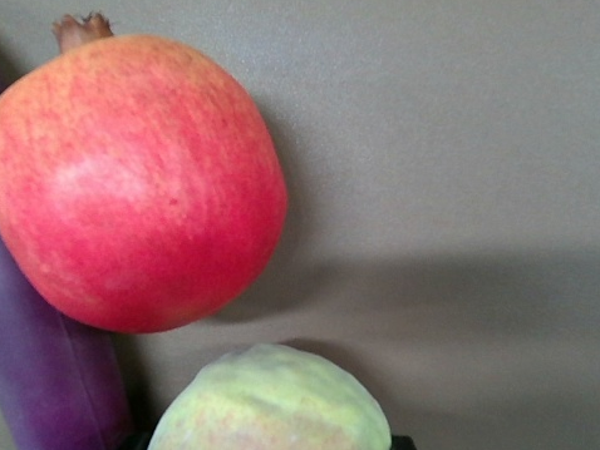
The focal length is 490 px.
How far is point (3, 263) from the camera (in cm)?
14.2
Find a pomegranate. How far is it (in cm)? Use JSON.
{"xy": [134, 189], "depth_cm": 10.2}
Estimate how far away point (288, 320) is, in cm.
17.6
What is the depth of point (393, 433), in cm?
17.7
